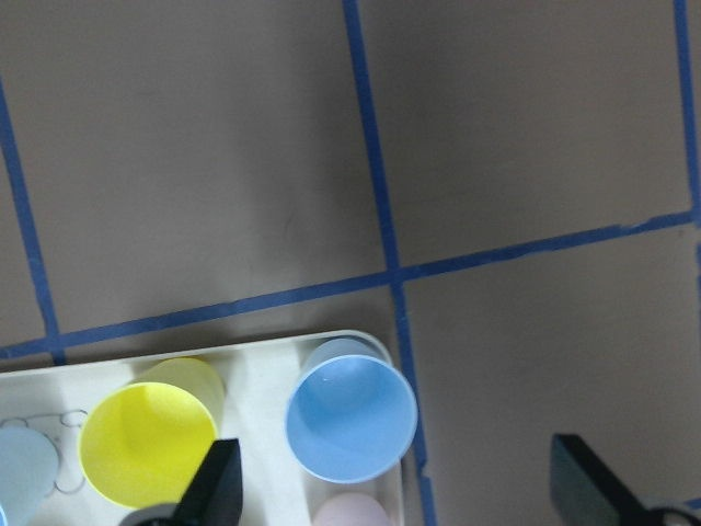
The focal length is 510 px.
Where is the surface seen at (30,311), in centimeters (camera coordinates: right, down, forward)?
(-22.2, 3.2, 34.8)

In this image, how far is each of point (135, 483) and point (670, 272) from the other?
406mm

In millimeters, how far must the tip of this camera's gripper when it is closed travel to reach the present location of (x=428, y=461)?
253

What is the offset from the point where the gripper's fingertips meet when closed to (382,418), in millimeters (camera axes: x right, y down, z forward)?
(7, 42, 171)

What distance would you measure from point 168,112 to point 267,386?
0.202 m

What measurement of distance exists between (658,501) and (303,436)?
0.310m

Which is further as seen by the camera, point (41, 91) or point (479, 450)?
point (479, 450)

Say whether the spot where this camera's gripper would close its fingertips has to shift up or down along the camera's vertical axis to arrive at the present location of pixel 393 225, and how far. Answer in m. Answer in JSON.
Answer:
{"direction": "up", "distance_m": 0.086}

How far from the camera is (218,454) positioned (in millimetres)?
135

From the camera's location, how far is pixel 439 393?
1.264ft

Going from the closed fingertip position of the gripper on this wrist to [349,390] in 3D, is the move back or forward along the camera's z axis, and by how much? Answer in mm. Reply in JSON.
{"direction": "forward", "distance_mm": 202}

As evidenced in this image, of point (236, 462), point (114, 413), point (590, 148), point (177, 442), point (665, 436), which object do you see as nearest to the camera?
point (236, 462)

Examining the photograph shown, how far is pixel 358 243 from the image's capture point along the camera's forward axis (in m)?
0.366

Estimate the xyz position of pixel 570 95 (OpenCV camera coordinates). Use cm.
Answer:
(15.8, -12.3, 36.9)

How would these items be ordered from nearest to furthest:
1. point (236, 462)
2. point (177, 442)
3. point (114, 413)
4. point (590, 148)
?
point (236, 462) → point (114, 413) → point (177, 442) → point (590, 148)

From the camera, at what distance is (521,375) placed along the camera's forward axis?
0.391 m

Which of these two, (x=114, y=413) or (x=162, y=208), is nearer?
(x=114, y=413)

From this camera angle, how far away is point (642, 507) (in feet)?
0.365

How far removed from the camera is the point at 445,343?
1.250ft

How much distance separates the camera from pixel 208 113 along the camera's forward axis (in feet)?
1.130

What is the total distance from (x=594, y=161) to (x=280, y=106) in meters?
0.232

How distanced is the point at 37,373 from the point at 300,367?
176 millimetres

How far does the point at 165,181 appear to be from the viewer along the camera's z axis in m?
0.347

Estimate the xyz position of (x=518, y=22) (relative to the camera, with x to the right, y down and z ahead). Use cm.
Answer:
(11.7, -17.2, 35.9)

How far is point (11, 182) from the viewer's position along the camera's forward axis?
0.338 metres

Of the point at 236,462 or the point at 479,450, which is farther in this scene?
the point at 479,450

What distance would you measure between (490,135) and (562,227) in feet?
0.290
